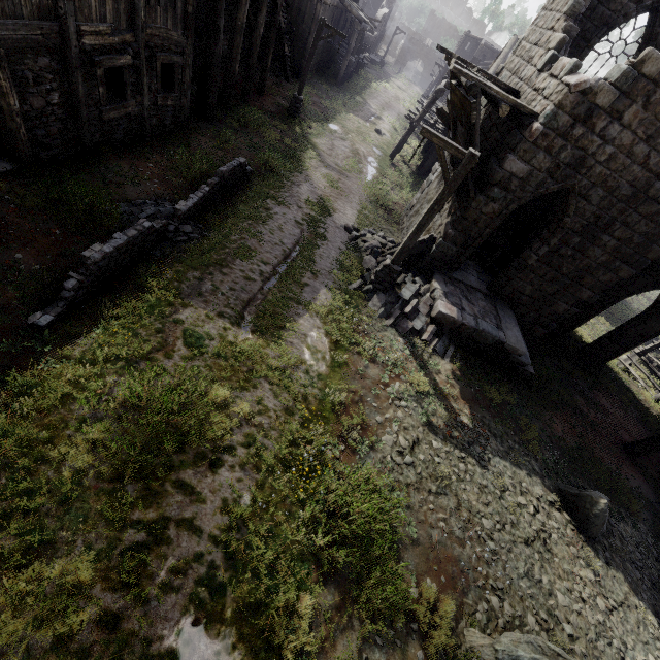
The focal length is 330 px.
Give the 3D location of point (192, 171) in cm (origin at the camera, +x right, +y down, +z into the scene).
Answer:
(-440, -506, 1055)

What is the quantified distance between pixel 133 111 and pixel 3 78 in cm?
383

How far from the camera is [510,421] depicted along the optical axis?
31.8ft

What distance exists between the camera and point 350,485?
18.2 ft

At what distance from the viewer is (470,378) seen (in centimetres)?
1020

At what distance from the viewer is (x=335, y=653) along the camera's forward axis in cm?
433

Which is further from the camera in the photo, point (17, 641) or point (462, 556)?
point (462, 556)

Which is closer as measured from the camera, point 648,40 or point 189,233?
point 189,233

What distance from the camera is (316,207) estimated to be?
13.0 metres

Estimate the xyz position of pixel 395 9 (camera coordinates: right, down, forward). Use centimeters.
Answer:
(1111, -5431, 5597)

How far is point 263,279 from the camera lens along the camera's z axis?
345 inches

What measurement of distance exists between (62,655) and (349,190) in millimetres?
16643

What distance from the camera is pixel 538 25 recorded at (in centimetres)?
1070

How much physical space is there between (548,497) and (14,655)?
32.3ft

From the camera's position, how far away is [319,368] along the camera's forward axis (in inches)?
297

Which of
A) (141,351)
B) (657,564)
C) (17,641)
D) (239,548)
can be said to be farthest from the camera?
(657,564)

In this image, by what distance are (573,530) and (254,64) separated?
2257 cm

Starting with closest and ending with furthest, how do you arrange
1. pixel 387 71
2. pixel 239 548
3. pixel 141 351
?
pixel 239 548 < pixel 141 351 < pixel 387 71

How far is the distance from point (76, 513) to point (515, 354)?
11705mm

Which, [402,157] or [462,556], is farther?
[402,157]

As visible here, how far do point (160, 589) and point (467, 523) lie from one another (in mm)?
5535

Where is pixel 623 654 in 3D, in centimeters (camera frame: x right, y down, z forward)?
(562, 621, 632)

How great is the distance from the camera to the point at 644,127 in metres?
8.15
